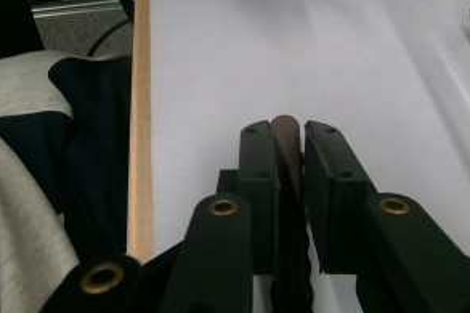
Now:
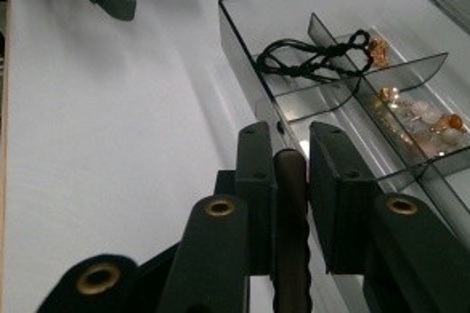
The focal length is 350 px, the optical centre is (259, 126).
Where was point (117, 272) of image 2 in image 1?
on the gripper
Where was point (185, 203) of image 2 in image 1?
hidden
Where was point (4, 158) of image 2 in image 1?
[146, 135]
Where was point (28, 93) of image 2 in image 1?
[176, 42]
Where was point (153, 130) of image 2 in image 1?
[364, 128]
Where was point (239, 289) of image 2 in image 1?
on the gripper
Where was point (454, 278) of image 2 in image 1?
on the gripper
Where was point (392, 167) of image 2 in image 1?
out of view
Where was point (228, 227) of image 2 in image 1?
on the gripper
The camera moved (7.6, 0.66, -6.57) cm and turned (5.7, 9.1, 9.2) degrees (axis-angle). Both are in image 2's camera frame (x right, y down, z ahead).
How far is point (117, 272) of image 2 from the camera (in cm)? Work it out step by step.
Same point in image 1: it moves with the camera, so can't triangulate
Depth by eye ≈ 5.5 cm
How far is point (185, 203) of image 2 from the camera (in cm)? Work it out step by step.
Same point in image 1: hidden, so can't triangulate
Depth by eye ≈ 16.7 cm
